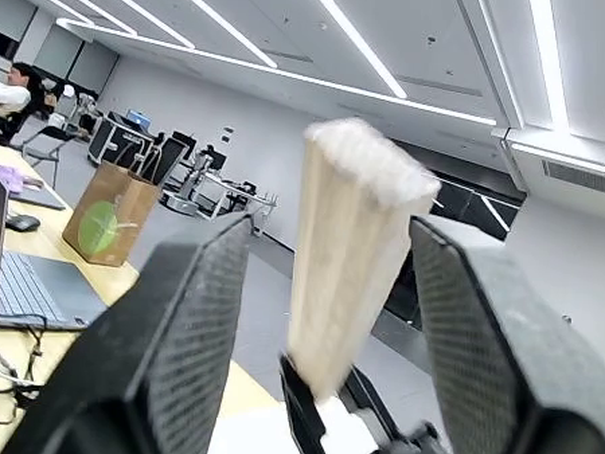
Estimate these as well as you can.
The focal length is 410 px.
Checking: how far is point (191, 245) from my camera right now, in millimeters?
~77 millimeters

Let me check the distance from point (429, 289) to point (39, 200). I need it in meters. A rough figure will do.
~1.79 meters

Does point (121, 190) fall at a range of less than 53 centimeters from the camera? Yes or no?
No

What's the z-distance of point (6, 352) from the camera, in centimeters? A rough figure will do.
~70 centimeters

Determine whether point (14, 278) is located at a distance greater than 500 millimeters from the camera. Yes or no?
Yes

